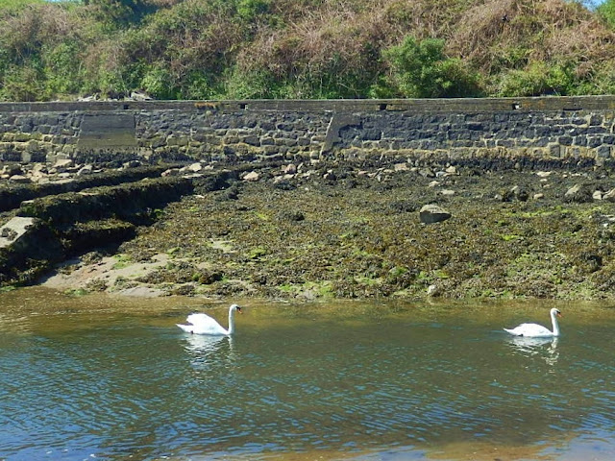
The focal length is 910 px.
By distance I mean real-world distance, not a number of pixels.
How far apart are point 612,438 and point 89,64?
2985 cm

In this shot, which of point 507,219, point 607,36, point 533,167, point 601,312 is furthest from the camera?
point 607,36

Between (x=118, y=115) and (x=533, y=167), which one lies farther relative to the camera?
(x=118, y=115)

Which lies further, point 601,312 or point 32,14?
point 32,14

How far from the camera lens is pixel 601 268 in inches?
450

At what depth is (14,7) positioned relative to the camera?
39.9 m

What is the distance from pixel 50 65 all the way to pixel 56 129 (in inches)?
335

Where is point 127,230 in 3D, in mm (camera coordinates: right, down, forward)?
(-2899, -8, 14609)

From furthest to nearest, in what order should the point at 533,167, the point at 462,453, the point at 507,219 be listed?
the point at 533,167 → the point at 507,219 → the point at 462,453

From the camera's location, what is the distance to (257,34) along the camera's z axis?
31.4m

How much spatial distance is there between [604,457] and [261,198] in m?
13.1

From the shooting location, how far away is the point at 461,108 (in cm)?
2245

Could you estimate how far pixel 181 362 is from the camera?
8555 millimetres

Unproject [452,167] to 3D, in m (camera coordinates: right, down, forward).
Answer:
(3.43, -1.49, 21.53)

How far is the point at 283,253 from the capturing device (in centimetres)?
1284

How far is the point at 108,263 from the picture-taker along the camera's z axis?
12.9m

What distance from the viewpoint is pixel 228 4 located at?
108ft

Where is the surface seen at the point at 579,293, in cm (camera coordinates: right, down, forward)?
(327, 75, 1088)

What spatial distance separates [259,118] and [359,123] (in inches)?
115

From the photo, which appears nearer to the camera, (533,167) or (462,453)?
(462,453)

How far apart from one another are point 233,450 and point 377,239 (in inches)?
275

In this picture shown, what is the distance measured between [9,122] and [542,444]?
24459mm

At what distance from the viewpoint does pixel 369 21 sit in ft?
98.2
